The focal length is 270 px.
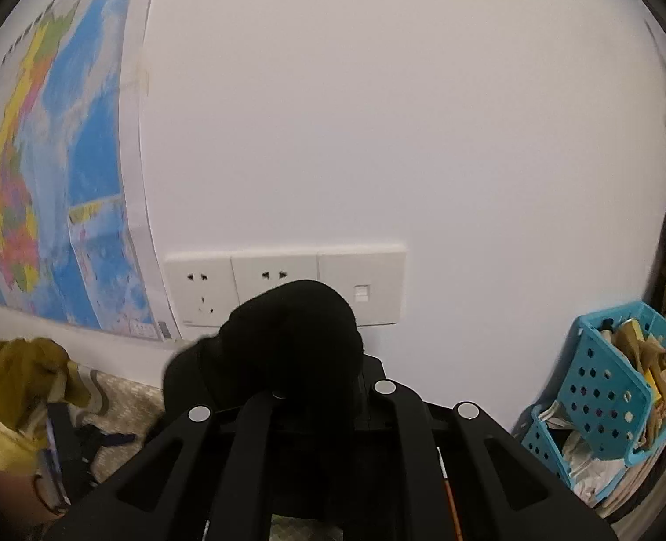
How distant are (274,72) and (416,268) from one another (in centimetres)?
24.9

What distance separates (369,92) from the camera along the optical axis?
0.688 ft

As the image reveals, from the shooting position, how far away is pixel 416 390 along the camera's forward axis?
14.65 inches

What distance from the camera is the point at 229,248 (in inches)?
10.99

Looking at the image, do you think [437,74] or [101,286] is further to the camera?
[101,286]

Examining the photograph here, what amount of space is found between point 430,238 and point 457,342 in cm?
16.1

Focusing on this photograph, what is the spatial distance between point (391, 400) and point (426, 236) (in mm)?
226

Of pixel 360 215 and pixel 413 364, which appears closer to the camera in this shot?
pixel 360 215

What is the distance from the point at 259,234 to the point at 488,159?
254 millimetres

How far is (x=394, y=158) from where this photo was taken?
0.238m

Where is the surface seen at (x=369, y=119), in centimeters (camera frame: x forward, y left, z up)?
(22.1, -3.3, 13.9)

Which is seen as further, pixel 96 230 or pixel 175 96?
pixel 96 230

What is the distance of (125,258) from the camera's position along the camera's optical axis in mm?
283

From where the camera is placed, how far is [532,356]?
0.359 m

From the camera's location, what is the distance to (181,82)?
194mm

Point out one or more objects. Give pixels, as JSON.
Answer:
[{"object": "black garment", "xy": [294, 332]}, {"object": "olive-yellow garment", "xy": [17, 379]}, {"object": "wall map", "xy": [51, 182]}]

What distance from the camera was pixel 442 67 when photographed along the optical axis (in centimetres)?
19.5

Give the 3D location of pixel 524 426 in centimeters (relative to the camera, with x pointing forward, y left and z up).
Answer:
(41.0, -41.9, -34.2)
